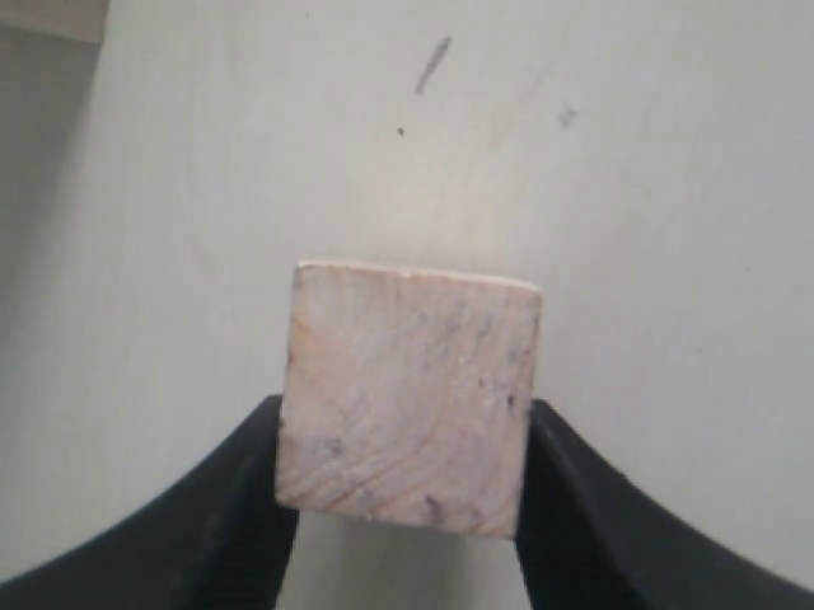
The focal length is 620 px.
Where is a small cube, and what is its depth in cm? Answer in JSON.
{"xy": [411, 369], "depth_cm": 9.2}
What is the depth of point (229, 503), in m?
0.079
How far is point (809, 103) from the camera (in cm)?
13.5
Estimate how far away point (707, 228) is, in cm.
14.1
